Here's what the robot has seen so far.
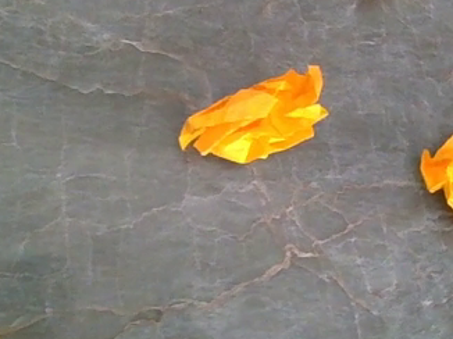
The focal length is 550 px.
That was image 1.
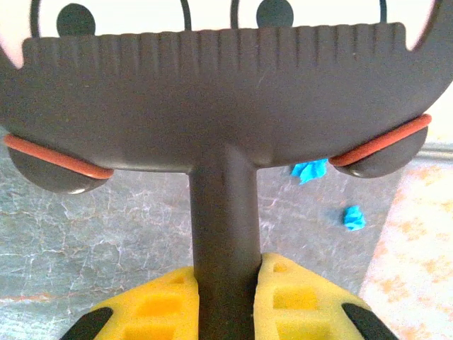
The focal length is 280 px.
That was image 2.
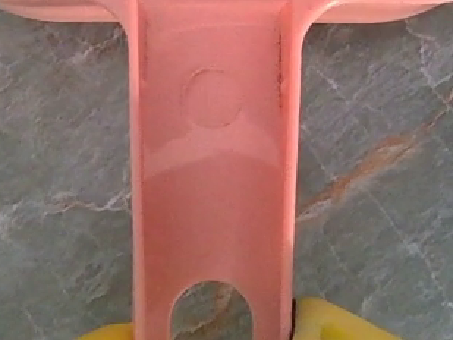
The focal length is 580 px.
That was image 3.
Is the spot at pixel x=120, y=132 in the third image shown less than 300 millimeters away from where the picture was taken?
Yep.
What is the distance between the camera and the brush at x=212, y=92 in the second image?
Approx. 67 millimeters.
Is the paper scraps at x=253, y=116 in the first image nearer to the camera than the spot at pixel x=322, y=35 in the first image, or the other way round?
The paper scraps at x=253, y=116 in the first image.
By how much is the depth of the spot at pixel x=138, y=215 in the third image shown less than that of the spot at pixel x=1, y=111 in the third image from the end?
104 millimeters.
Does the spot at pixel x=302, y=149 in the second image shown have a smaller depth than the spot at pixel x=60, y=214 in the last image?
Yep.
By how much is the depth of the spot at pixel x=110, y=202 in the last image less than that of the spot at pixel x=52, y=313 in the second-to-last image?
70 millimeters.
